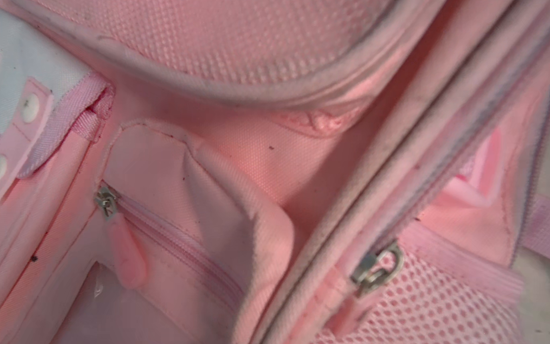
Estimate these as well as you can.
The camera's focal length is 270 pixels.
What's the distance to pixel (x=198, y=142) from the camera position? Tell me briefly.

Seen from the camera, pixel (x=198, y=142) lies at a depth of 9.9 centimetres.

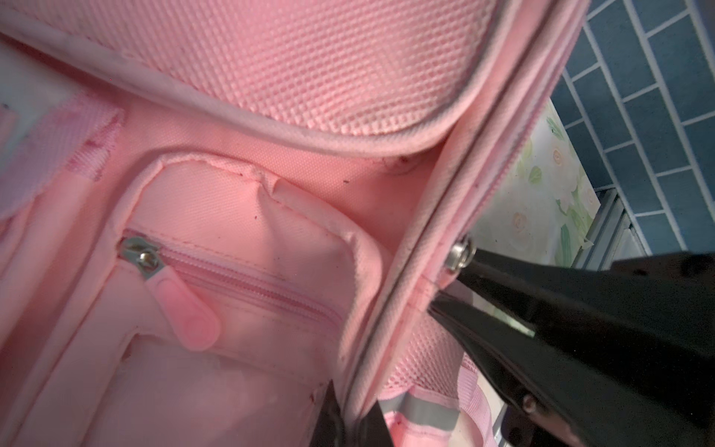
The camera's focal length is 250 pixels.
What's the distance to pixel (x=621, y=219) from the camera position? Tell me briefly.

Seen from the camera, pixel (x=621, y=219) lies at a depth of 44.4 centimetres.

